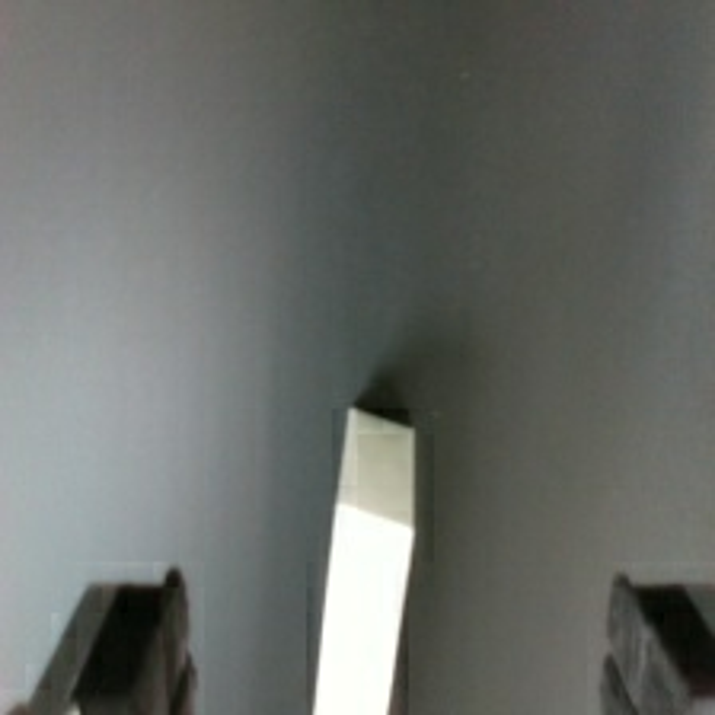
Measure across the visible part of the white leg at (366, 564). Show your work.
True span ~ 2.1 cm
Opposite edges: (329, 561), (408, 569)
Span in the image = sqrt((408 - 329)**2 + (569 - 561)**2) = 79 px
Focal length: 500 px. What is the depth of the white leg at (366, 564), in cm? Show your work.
Distance from the camera = focal length * true span / span in the image = 500 * 2.1 / 79 = 13.3 cm
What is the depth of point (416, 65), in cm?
13.4
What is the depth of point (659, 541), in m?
0.161
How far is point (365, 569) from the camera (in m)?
0.132
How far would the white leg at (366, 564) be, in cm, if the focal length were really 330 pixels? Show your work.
Distance from the camera = focal length * true span / span in the image = 330 * 2.1 / 79 = 8.8 cm
